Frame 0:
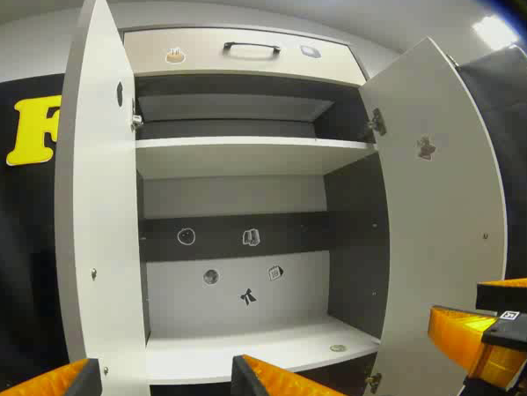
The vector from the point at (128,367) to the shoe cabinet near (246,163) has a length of 52.7 cm.
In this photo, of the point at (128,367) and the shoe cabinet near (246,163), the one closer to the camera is the point at (128,367).
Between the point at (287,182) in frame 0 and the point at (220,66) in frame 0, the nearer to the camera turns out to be the point at (220,66) in frame 0.
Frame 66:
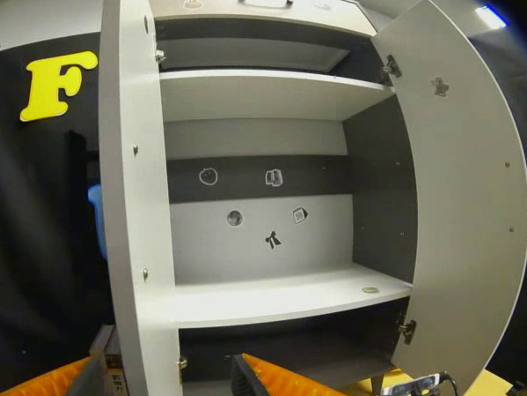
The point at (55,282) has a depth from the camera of 69.8 cm.
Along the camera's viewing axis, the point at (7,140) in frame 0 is 70.6 cm out.
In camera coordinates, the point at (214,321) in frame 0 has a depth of 68.8 cm.
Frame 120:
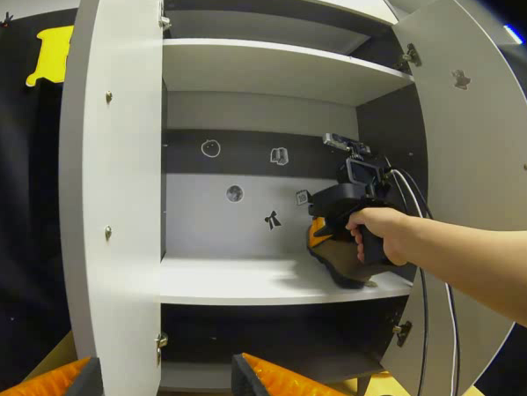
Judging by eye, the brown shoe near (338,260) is 49.0 cm from the camera.
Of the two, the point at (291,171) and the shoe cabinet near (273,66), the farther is the point at (291,171).
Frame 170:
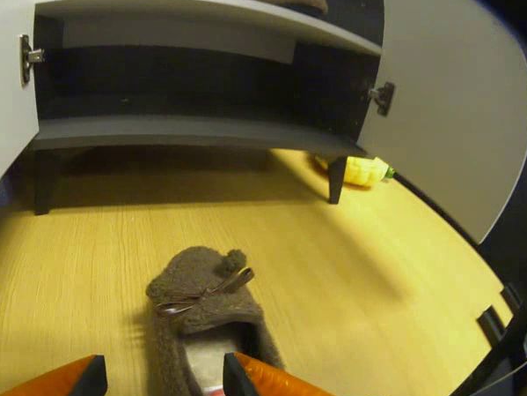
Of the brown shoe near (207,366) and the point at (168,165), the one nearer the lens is the brown shoe near (207,366).
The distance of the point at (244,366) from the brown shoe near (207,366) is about 10.4 cm.
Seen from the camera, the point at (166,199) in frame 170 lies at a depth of 41.5 cm.
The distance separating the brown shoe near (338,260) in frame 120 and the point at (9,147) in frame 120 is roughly 101.4 cm.
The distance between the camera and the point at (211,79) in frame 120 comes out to 58.0 cm.
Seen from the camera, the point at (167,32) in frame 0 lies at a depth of 56.1 cm.
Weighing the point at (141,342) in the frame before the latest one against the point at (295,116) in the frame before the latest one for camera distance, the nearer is the point at (141,342) in the frame before the latest one.
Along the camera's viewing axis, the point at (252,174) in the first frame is 77.0 cm out.
